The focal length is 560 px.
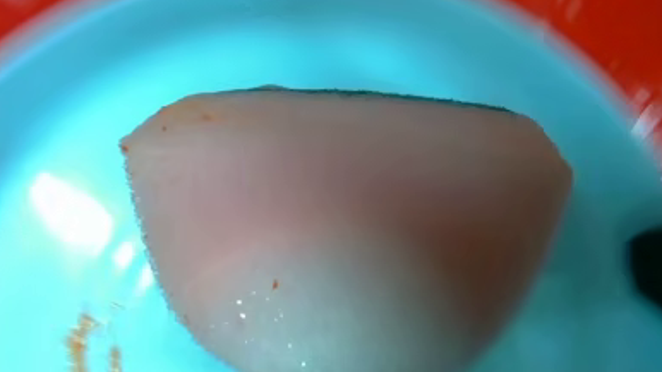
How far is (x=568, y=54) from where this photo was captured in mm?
169

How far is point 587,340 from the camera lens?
0.476ft

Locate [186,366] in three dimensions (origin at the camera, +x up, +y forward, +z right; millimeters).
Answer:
(-42, 134, -34)

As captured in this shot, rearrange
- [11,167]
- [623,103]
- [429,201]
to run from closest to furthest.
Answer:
[429,201] → [11,167] → [623,103]

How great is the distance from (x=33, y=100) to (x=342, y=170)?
8.3cm

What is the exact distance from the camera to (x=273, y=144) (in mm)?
80

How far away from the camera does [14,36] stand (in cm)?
13.4

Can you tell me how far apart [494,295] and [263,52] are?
0.082m

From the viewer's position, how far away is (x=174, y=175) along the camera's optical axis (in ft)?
0.277

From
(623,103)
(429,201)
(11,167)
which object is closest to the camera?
(429,201)

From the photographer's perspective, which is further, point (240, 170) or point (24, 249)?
point (24, 249)

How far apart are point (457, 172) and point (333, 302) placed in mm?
25

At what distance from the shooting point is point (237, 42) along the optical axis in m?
0.132

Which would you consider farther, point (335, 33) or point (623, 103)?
point (623, 103)

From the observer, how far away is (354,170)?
0.256ft

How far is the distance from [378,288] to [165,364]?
0.260 feet

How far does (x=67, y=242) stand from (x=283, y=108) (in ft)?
0.248

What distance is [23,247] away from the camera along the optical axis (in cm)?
12.8

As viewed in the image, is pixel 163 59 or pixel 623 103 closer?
pixel 163 59

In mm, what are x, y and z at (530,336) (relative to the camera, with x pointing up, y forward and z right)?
(-40, 146, 53)

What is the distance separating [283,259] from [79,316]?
0.077m

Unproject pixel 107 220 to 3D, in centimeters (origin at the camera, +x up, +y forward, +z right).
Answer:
(-0.8, 13.2, -5.2)

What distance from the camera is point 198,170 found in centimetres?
8.3
